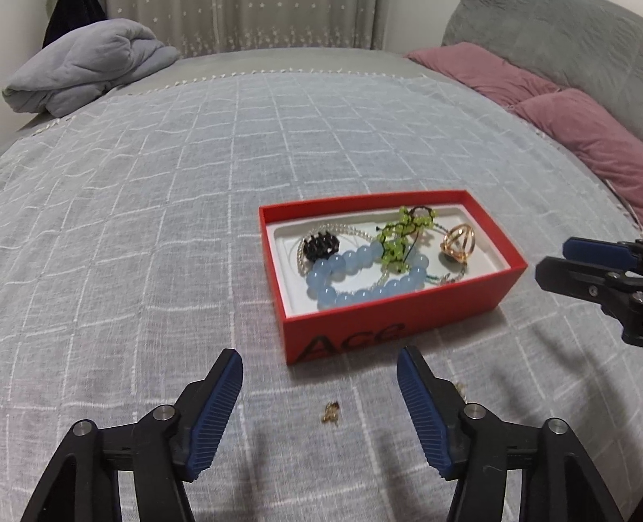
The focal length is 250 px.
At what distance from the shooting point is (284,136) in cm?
36.3

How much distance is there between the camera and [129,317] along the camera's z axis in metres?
0.169

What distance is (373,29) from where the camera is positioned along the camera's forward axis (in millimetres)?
1615

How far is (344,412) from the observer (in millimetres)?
153

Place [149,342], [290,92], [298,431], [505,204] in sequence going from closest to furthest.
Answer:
[298,431] < [149,342] < [505,204] < [290,92]

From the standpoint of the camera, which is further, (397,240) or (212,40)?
(212,40)

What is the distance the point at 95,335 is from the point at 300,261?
0.505 feet

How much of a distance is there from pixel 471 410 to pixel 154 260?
234mm

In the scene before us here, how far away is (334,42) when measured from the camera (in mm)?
1659

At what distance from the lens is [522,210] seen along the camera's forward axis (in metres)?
0.297

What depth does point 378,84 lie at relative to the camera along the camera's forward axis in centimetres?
64.7

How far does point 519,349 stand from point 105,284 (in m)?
0.319

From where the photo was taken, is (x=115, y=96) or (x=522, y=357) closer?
(x=522, y=357)

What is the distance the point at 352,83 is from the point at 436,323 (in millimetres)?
646

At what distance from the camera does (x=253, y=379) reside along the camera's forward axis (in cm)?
16.1

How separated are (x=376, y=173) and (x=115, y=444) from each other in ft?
1.068

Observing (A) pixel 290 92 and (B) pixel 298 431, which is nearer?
(B) pixel 298 431

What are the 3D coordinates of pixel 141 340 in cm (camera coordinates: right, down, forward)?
(-11.9, 5.2, 16.1)

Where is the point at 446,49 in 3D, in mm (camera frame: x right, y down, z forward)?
(543, -928, 938)

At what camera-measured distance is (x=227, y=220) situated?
250 millimetres

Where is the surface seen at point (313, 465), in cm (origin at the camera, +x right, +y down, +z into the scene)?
(-0.4, 10.9, 12.8)

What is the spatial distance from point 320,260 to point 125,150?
36.0 cm

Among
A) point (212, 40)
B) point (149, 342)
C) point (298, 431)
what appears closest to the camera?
point (298, 431)
